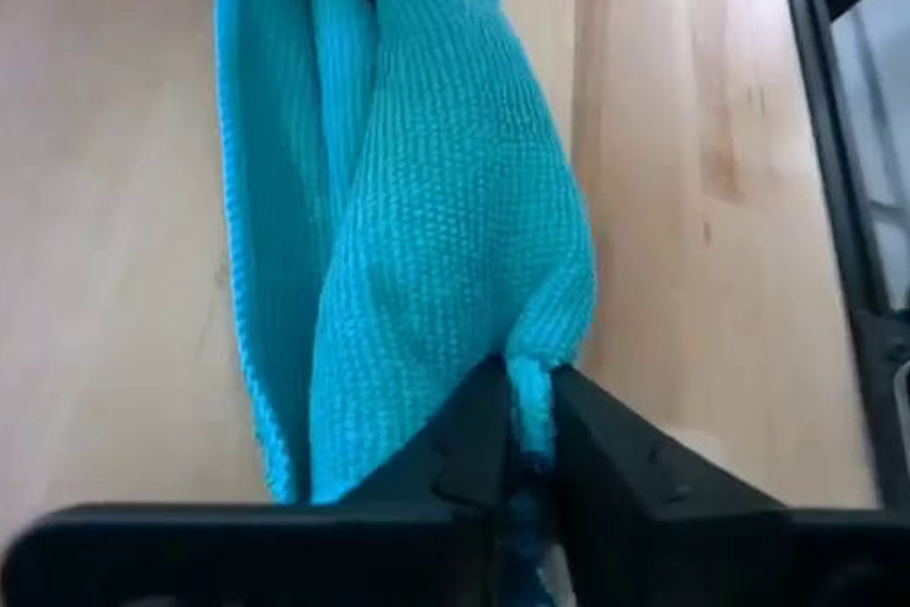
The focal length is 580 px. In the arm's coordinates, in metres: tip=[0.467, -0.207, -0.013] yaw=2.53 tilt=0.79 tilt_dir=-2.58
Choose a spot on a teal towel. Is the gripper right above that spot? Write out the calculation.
Teal towel: pixel (412, 241)
Going straight down, the gripper lands at: (533, 393)
Error right in the picture ≈ -0.026 m
Error up in the picture ≈ 0.025 m
Picture right, in the arm's axes = (cos(yaw), sin(yaw)) = (cos(2.53), sin(2.53)) = (-0.819, 0.574)
Picture up, in the arm's axes = (-sin(yaw), cos(yaw)) = (-0.574, -0.819)
Move = error right * picture right + error up * picture up = -0.026 * (-0.819, 0.574) + 0.025 * (-0.574, -0.819) = (0.007, -0.035) m
Goal = tip + move = (0.467, -0.207) + (0.007, -0.035) = (0.474, -0.242) m
Distance to move = sqrt(0.007^2 + (-0.035)^2) = 0.036 m
Lined up (within 0.02 m)? 0.036 >= 0.02, so no
